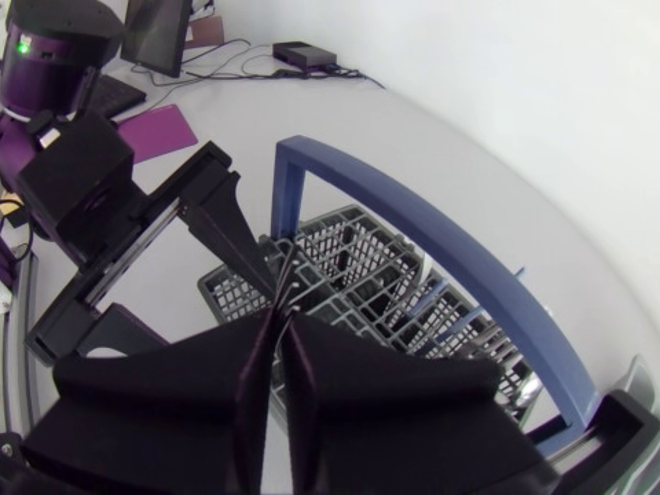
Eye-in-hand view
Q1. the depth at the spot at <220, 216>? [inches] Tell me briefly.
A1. The spot at <220, 216> lies at roughly 6.2 inches from the camera.

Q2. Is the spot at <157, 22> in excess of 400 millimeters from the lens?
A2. yes

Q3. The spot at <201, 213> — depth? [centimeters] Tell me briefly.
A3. From the lens, the spot at <201, 213> is about 15.2 centimeters away.

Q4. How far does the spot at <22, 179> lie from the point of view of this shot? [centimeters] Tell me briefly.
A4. Measured from the camera, the spot at <22, 179> is 6.5 centimeters away.

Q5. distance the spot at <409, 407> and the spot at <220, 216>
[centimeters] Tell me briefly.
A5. The estimated distance from the spot at <220, 216> to the spot at <409, 407> is 14.0 centimeters.

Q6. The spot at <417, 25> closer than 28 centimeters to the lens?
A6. no

